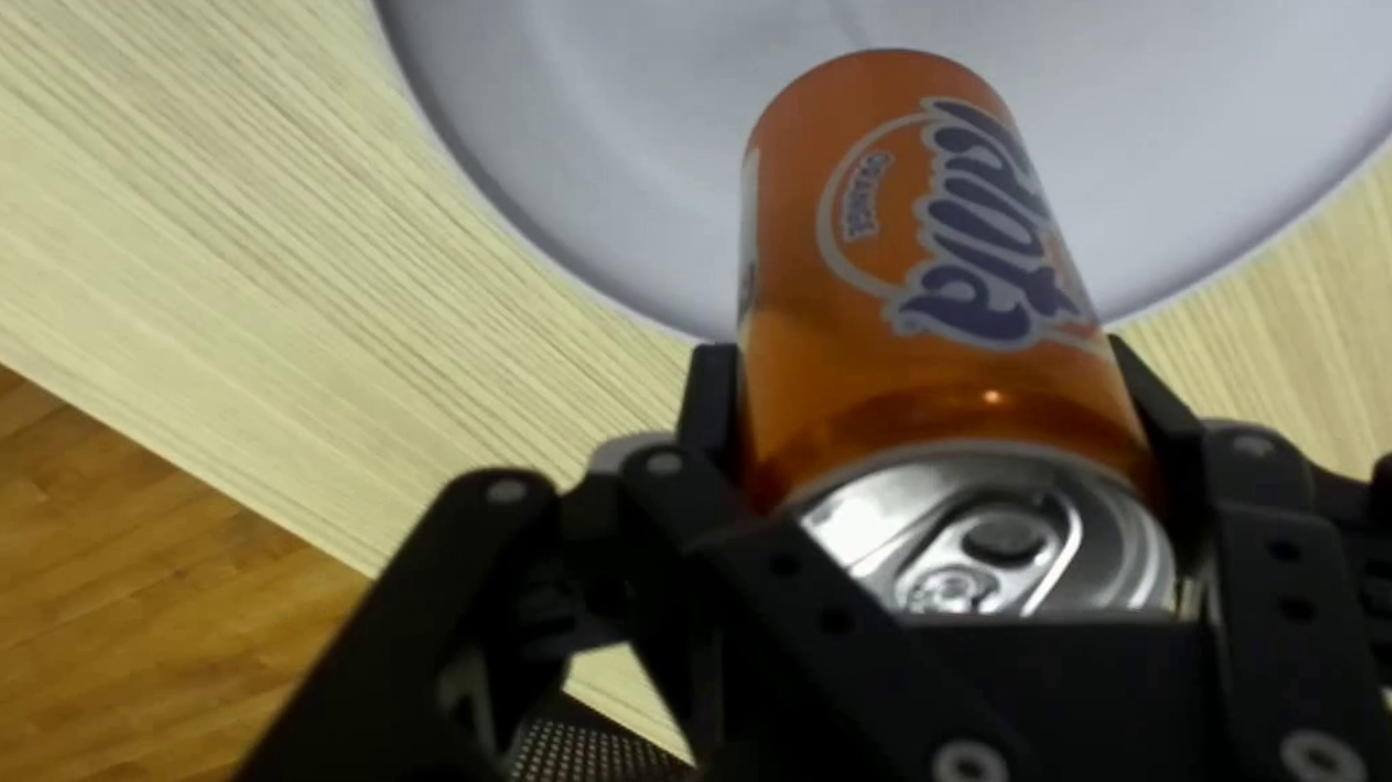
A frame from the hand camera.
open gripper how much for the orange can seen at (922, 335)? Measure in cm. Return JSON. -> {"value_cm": 5.2}
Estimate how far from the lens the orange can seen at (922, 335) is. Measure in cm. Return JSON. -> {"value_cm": 13.0}
